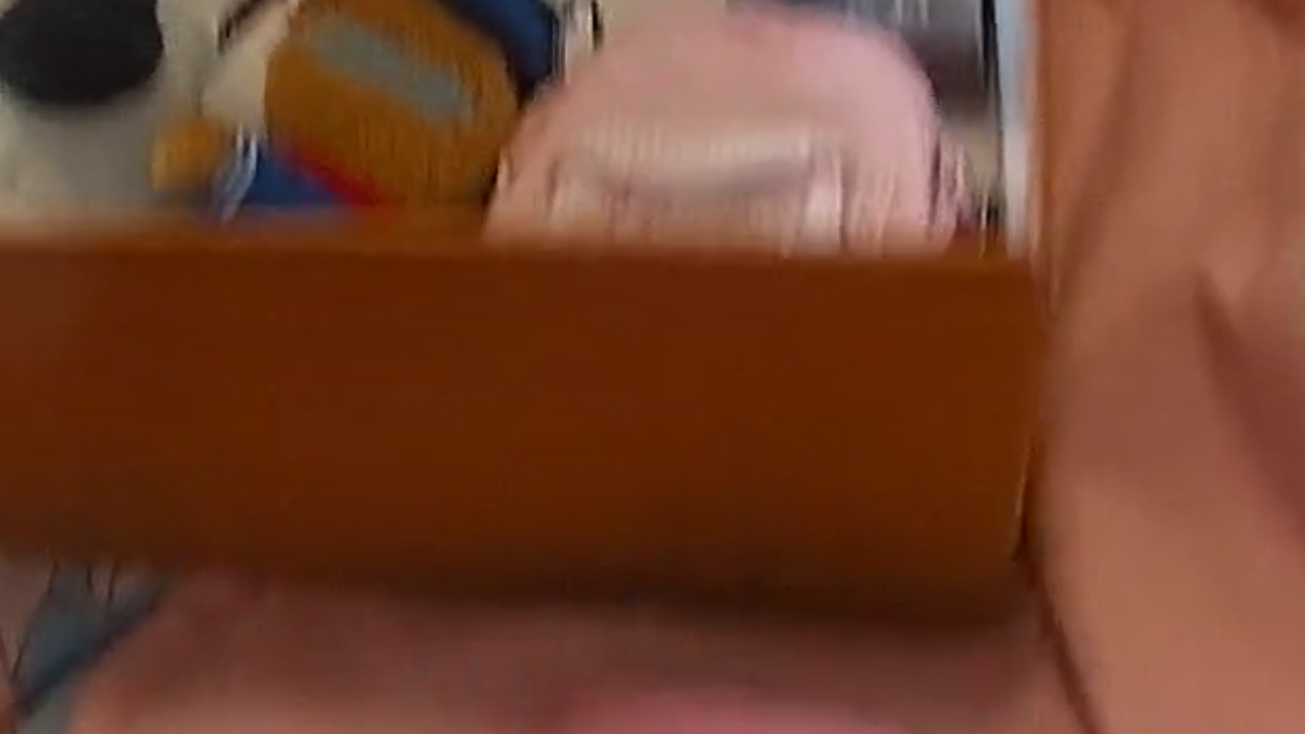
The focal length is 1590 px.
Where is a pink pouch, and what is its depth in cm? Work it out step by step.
Position in the image: (726, 120)
Endpoints: (532, 110), (945, 135)
Span in the image = sqrt((945 - 532)^2 + (135 - 110)^2) = 414 px
Actual span ≈ 8.2 cm
Depth = focal length * actual span / span in the image = 1590 * 8.2 / 414 = 31.5 cm
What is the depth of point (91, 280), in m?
0.22
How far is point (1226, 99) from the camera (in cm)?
27.6
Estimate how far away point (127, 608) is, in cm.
32.2
